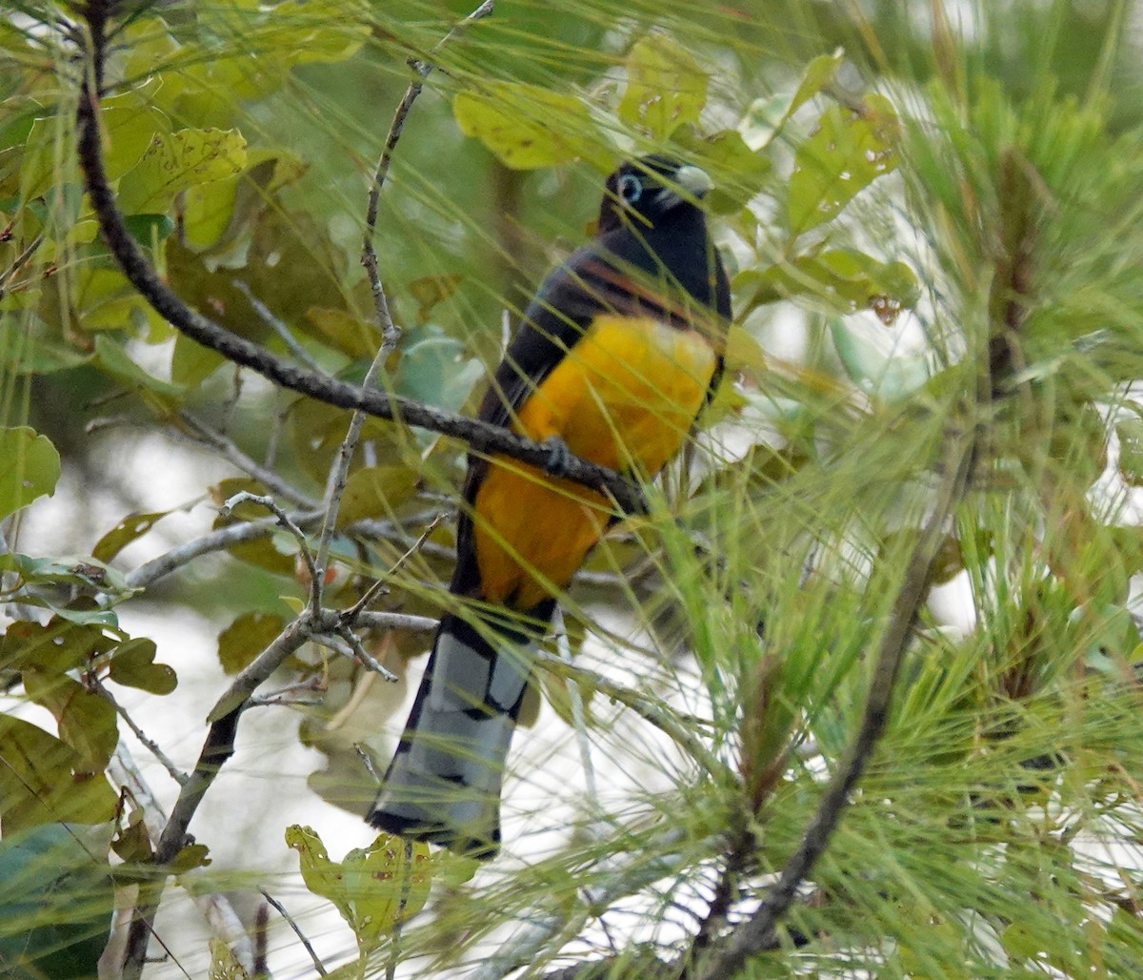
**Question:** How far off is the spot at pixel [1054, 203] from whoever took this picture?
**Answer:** 50.2 cm

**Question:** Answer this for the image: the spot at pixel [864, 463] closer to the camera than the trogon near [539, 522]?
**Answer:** Yes

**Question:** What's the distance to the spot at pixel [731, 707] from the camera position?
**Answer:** 55.8 cm

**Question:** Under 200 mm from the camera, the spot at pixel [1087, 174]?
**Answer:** No

